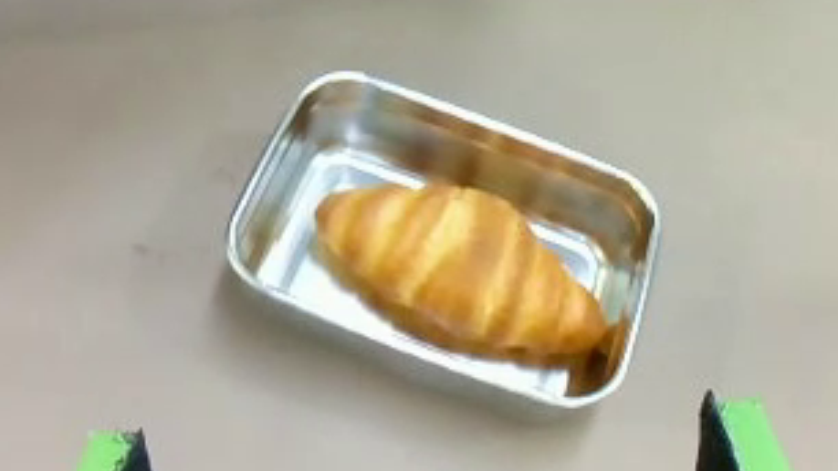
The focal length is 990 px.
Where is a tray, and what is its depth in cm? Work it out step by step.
Position in the image: (354, 132)
Edge pixels: (402, 369), (495, 120)
Apparent size = sqrt((495 - 402)^2 + (369 - 120)^2) = 266 px
Physical size: about 12.7 cm
Distance = focal length * physical size / apparent size = 990 * 12.7 / 266 = 47.3 cm
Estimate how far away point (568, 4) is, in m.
0.608
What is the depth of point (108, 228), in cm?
47.8
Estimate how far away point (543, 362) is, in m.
0.463
